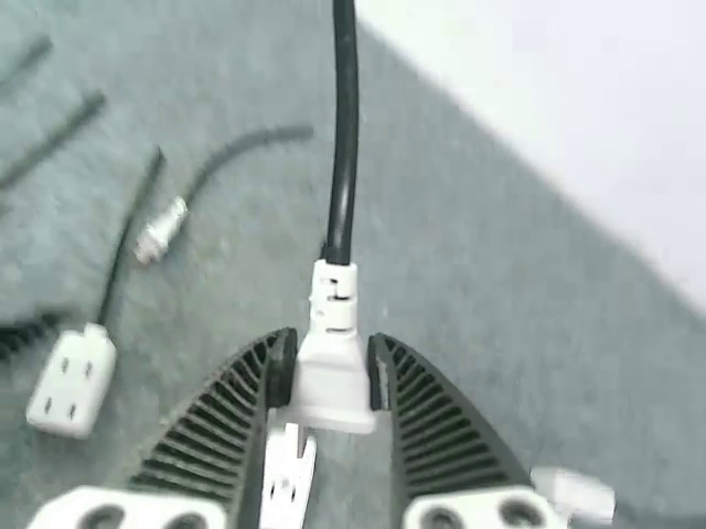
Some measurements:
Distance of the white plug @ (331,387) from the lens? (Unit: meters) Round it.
Roughly 0.11 m.
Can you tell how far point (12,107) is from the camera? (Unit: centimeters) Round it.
Approximately 35 cm.
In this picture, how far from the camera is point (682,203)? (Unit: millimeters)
Somewhere near 398 mm.
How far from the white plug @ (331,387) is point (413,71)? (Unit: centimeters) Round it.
roughly 42 cm
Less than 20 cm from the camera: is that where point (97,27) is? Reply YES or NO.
NO
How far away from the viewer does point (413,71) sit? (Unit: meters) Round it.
I'd estimate 0.47 m.
